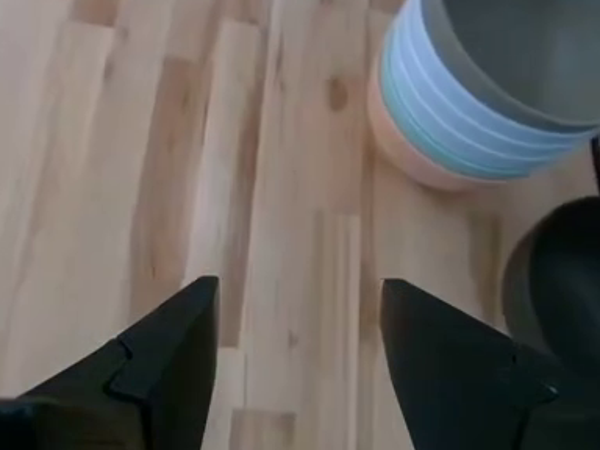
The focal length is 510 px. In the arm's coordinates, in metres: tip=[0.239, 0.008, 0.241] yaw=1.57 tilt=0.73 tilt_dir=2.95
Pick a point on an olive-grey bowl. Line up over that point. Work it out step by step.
Olive-grey bowl: at (542, 8)
Where the gripper would land: (216, 376)
Gap right in the image ≈ 0.204 m
Gap up in the image ≈ 0.231 m
Image right, in the arm's axes = (cos(yaw), sin(yaw)) = (cos(1.57), sin(1.57)) = (0.001, 1.000)
Image up, in the arm's axes = (-sin(yaw), cos(yaw)) = (-1.000, 0.001)
Move = gap right × image right + gap up × image up = 0.204 × (0.001, 1.000) + 0.231 × (-1.000, 0.001) = (-0.231, 0.204) m
New position = tip + move = (0.239, 0.008) + (-0.231, 0.204) = (0.008, 0.212) m
Length of the move = √((-0.231)² + 0.204²) = 0.308 m
Lined up before the move (within 0.02 m)? 0.308 ≥ 0.02, so no
